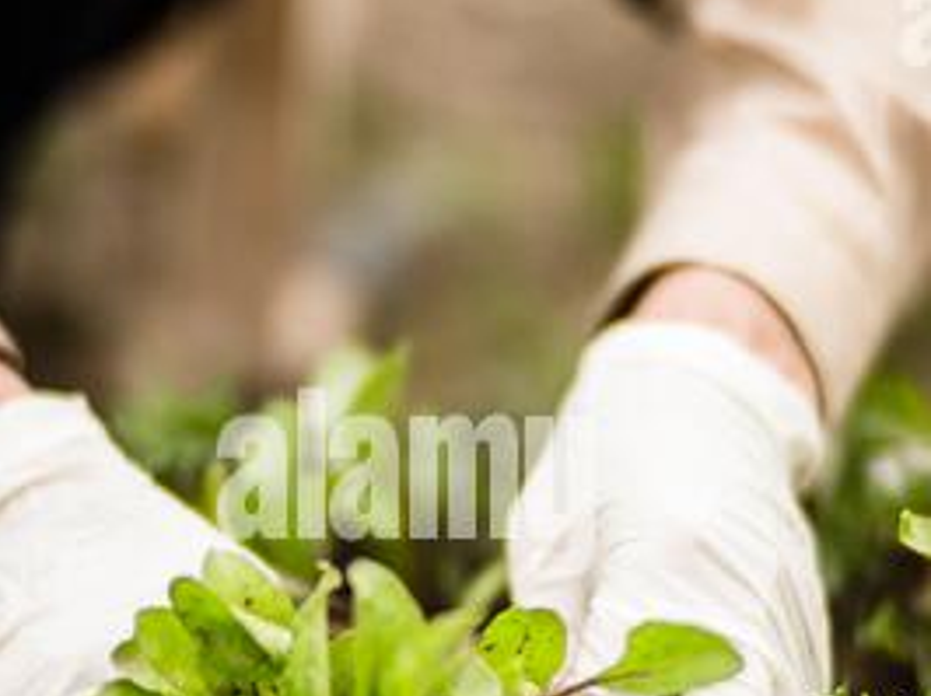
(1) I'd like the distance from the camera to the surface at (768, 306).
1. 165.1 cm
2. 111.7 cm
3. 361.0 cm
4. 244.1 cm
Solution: 2
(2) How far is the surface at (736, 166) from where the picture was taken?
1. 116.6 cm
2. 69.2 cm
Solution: 1
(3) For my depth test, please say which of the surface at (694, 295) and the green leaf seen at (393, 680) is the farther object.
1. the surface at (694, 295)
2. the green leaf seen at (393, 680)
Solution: 1
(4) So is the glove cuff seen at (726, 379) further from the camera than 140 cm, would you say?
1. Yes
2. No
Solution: 2
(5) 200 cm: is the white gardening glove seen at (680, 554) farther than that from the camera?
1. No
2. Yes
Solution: 1
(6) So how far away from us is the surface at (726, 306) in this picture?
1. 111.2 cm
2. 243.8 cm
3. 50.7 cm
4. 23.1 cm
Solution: 1
